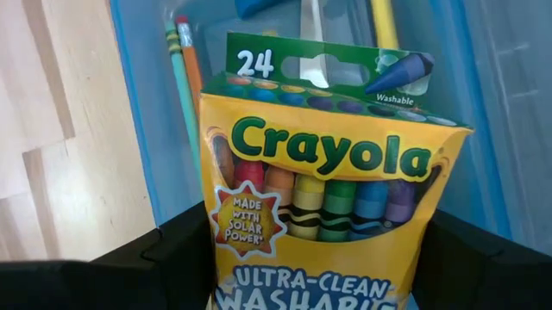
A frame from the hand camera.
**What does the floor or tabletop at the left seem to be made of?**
Wood, or a wood-look material

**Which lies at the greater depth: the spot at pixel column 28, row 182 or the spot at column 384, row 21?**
spot at pixel column 28, row 182

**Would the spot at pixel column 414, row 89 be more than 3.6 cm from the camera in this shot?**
yes

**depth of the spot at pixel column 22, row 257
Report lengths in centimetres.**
19.2

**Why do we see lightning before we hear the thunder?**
Light travels much faster than sound, so the flash reaches us first.

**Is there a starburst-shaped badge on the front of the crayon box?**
Yes, there is

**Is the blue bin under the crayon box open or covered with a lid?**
Open

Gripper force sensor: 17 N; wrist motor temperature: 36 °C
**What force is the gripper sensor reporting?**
17 N

